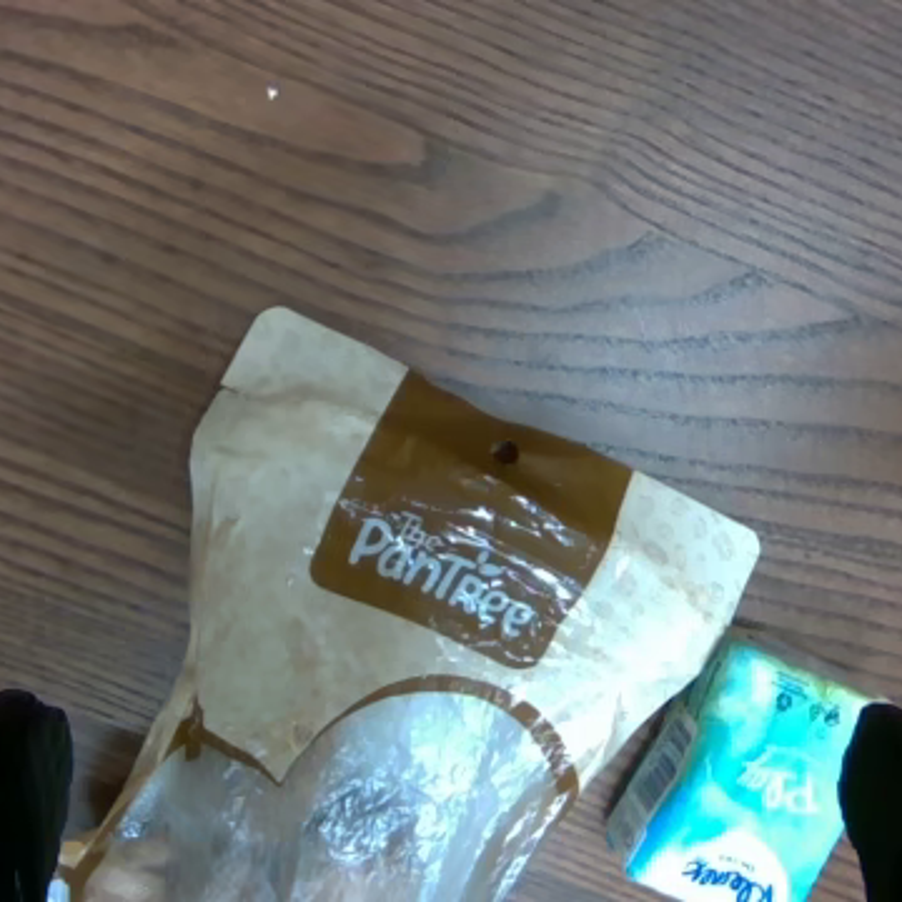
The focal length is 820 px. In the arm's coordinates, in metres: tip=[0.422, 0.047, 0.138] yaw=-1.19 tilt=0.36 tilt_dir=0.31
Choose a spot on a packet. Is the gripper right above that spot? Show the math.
Packet: at (464, 590)
Spot straight below the gripper: (431, 536)
Offset right in the image ≈ 0.009 m
Offset up in the image ≈ -0.015 m
Image right, in the arm's axes = (cos(yaw), sin(yaw)) = (cos(-1.19), sin(-1.19)) = (0.372, -0.928)
Image up, in the arm's axes = (-sin(yaw), cos(yaw)) = (0.928, 0.372)
Move = offset right × image right + offset up × image up = 0.009 × (0.372, -0.928) + (-0.015) × (0.928, 0.372) = (-0.011, -0.014) m
Goal = tip + move = (0.422, 0.047) + (-0.011, -0.014) = (0.411, 0.033) m
Distance to move = √((-0.011)² + (-0.014)²) = 0.018 m
Lined up (within 0.02 m)? 0.018 < 0.02, so yes
